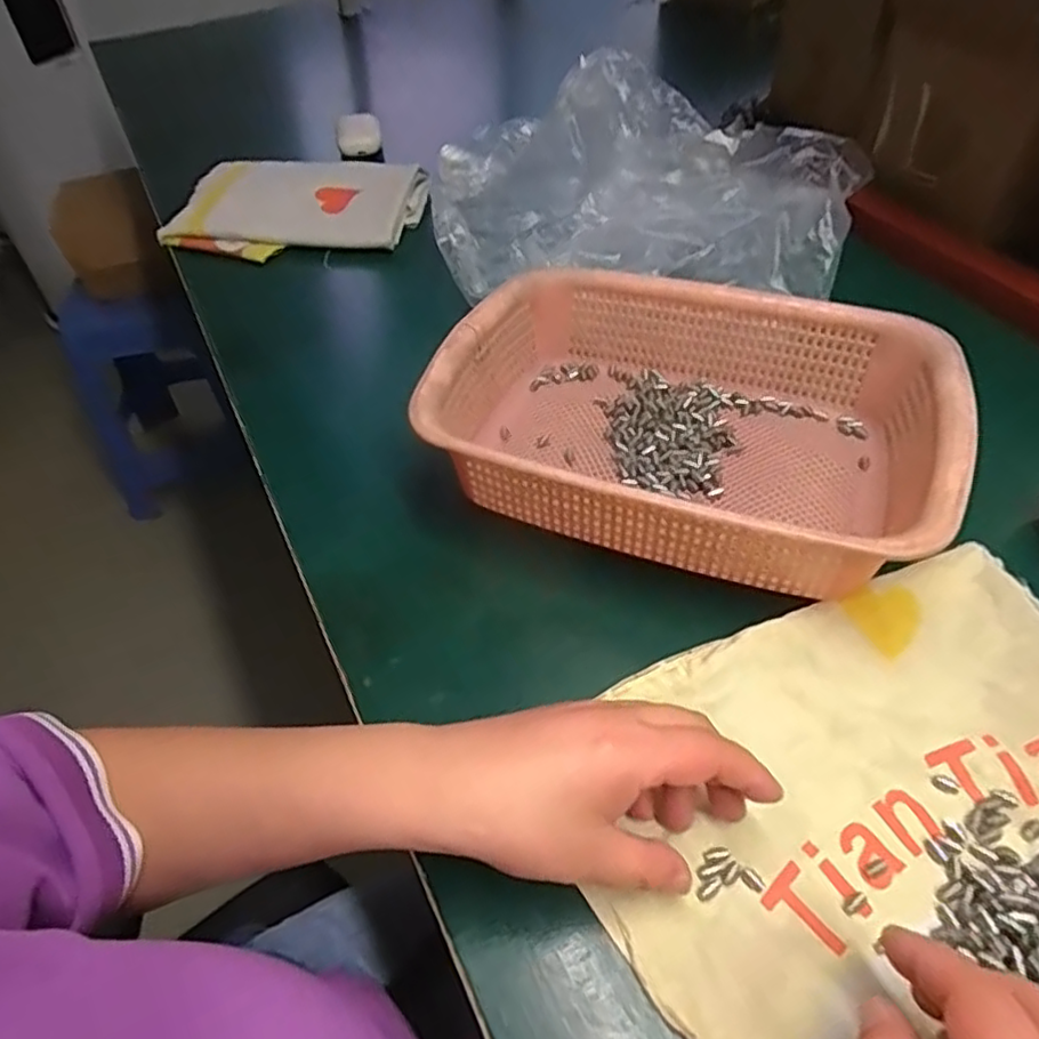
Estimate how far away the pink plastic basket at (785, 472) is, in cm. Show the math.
Edge pixels: (410, 397), (973, 486)
Real size: about 35.6 cm
Apparent size = sqrt((973 - 410)^2 + (486 - 397)^2) = 570 px
Focal length: about 720 px
Depth = focal length * real size / apparent size = 720 * 35.6 / 570 = 45.0 cm
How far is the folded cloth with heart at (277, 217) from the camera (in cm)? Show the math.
Edge pixels: (173, 217), (421, 221)
Real size: about 26.4 cm
Apparent size = sqrt((421 - 173)^2 + (221 - 217)^2) = 248 px
Depth = focal length * real size / apparent size = 720 * 26.4 / 248 = 76.6 cm
